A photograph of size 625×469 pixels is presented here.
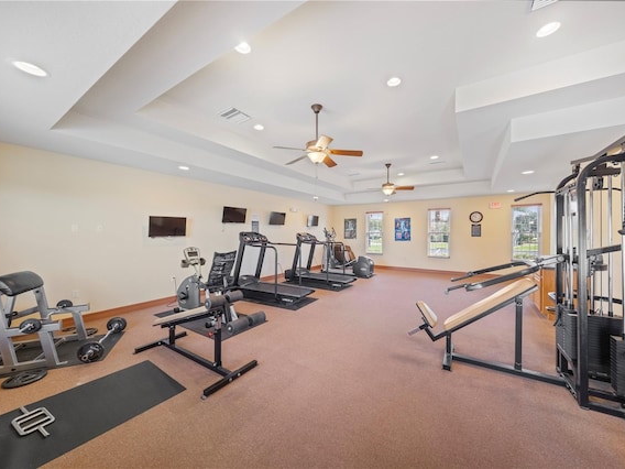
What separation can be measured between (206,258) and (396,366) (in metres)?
4.77

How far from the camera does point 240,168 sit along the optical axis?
17.8 feet

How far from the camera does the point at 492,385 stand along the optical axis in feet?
7.37

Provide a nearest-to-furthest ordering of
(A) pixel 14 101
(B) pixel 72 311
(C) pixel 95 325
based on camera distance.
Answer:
(A) pixel 14 101, (B) pixel 72 311, (C) pixel 95 325

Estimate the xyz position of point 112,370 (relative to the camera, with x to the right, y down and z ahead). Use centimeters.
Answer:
(-206, 141, 262)

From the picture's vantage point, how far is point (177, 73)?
235 centimetres

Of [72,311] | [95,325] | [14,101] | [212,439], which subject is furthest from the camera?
[95,325]

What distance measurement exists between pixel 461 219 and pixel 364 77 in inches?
271

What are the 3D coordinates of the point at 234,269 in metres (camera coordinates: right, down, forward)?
(-1.73, 0.78, 5.60)

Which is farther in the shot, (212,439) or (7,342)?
(7,342)

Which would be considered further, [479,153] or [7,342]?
[479,153]

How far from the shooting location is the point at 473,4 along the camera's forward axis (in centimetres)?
186

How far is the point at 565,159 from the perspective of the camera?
383cm

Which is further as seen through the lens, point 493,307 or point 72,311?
point 72,311

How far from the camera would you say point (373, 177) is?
807 cm

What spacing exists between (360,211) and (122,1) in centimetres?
928

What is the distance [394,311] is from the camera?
4.51 m

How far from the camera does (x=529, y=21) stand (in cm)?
197

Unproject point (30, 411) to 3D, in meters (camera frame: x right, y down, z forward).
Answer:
(-2.24, 1.41, 2.03)

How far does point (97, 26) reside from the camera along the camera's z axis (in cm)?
155

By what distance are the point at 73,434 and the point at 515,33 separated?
4699mm

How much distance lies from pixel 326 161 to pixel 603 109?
3.40 meters

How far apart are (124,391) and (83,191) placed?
139 inches
